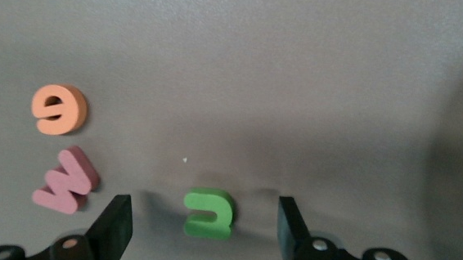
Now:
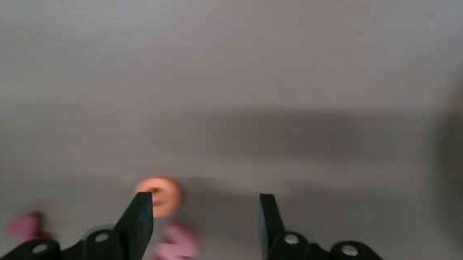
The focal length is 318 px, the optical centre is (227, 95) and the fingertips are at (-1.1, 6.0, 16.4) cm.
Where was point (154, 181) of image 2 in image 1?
[50, 89]
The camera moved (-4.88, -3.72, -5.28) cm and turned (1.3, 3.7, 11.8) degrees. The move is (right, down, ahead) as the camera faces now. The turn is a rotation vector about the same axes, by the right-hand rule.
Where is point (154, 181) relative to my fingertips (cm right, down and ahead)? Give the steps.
Same point in image 1: (50, 89)
Lens distortion: small
With the camera's turn undone = (50, 89) rotated by (-1.3, -3.7, -11.8) degrees = (25, 136)
Disparity in x = 25 − 154 = -129 px
Pixels from centre = 25 − 227 = -202 px
Depth = (focal length × move right − pixels from centre × move ahead) ÷ disparity = (318 × (-4.88) − (-202) × (-5.28)) ÷ (-129) = (-1551.84 − 1066.56) ÷ (-129) = -2618.4 ÷ (-129) = 20.3 cm
Right of the camera = (x − centre x) × depth ÷ focal length = (154 − 227) × 20.3 ÷ 318 = -4.7 cm
Down from the camera = (y − centre y) × depth ÷ focal length = (181 − 95) × 20.3 ÷ 318 = 5.5 cm
From the fingertips = (right, down, depth) − fingertips = (-4.7, 5.5, 20.3) − (-1.1, 6.0, 16.4) = (-3.6, -0.5, 3.9) cm
Is that point where the fingertips would close? no
